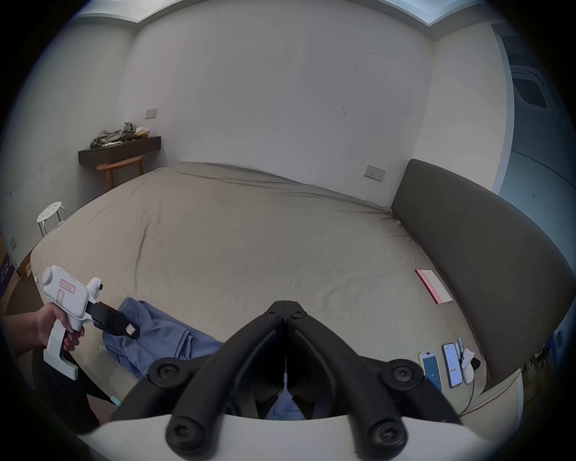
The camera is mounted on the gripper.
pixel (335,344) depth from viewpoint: 6.2 cm
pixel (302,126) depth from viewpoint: 112.6 cm
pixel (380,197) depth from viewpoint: 133.4 cm
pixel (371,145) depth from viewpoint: 113.0 cm
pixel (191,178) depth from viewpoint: 98.6 cm
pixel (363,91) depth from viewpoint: 91.5 cm
